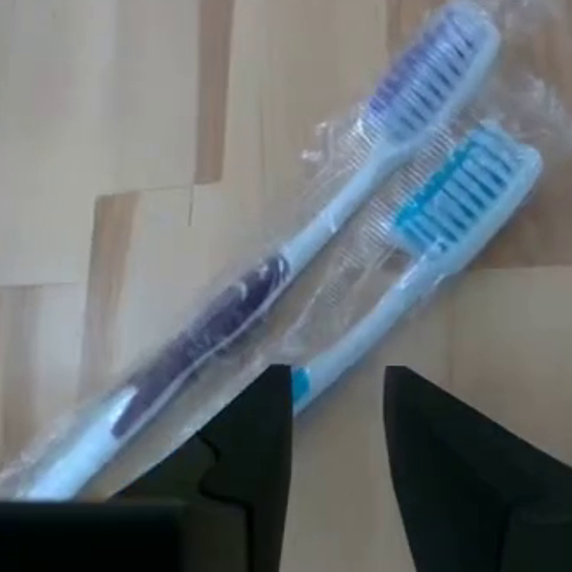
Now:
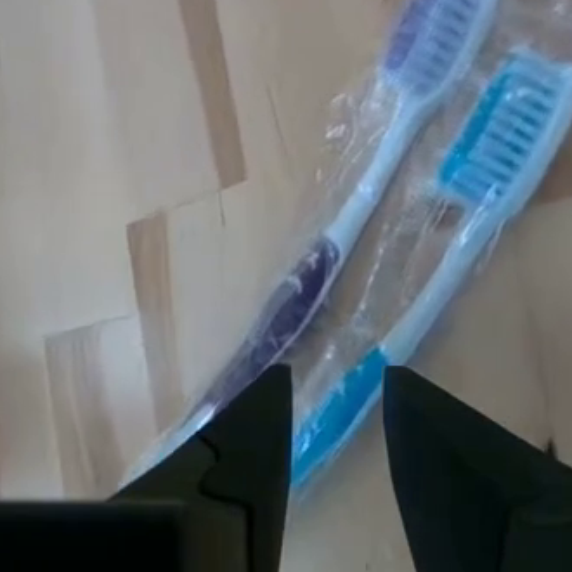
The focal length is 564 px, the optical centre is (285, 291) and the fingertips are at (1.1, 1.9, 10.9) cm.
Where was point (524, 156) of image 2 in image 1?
[473, 221]
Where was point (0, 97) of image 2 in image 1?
[5, 46]
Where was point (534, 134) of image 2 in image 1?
[487, 203]
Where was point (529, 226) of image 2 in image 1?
[466, 286]
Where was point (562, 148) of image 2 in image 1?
[511, 221]
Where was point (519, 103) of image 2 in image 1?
[478, 171]
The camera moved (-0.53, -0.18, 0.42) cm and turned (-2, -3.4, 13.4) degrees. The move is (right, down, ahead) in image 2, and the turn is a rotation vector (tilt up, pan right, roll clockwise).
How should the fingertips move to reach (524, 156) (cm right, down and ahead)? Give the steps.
In image 1: (473, 221)
Lens distortion: small
Corrected for the turn = (473, 221) rotated by (2, 3.4, -13.4) degrees = (488, 153)
Parallax in x = 488 - 524 = -36 px
Pixels from centre = 488 - 285 = 203 px
Depth = (focal length * move right - pixels from centre * move ahead) / parallax = (564 * (-0.53) - 203 * 0.42) / (-36) = (-298.92 - 85.26) / (-36) = -384.18 / (-36) = 10.7 cm
Right of the camera = (x - centre x) * depth / focal length = (524 - 285) * 10.7 / 564 = 4.5 cm
Down from the camera = (y - centre y) * depth / focal length = (156 - 291) * 10.7 / 564 = -2.6 cm
From the fingertips = (right, down, depth) - fingertips = (4.5, -2.6, 10.7) - (1.1, 1.9, 10.9) = (3.4, -4.5, -0.2) cm
Between the fingers? no
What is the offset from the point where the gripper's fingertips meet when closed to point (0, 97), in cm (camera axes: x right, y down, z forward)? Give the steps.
In image 1: (5, 46)
Lens distortion: small
Corrected for the turn = (5, 46) rotated by (2, 3.4, -13.4) degrees = (-8, 97)
Parallax in x = -8 - 0 = -8 px, too small to triangulate
Depth by eye ~ 19.6 cm
Right of the camera = (x - centre x) * depth / focal length = (0 - 285) * 19.6 / 564 = -9.9 cm
Down from the camera = (y - centre y) * depth / focal length = (97 - 291) * 19.6 / 564 = -6.7 cm
From the fingertips = (right, down, depth) - fingertips = (-9.9, -6.7, 19.6) - (1.1, 1.9, 10.9) = (-11.0, -8.6, 8.7) cm
Between the fingers? no
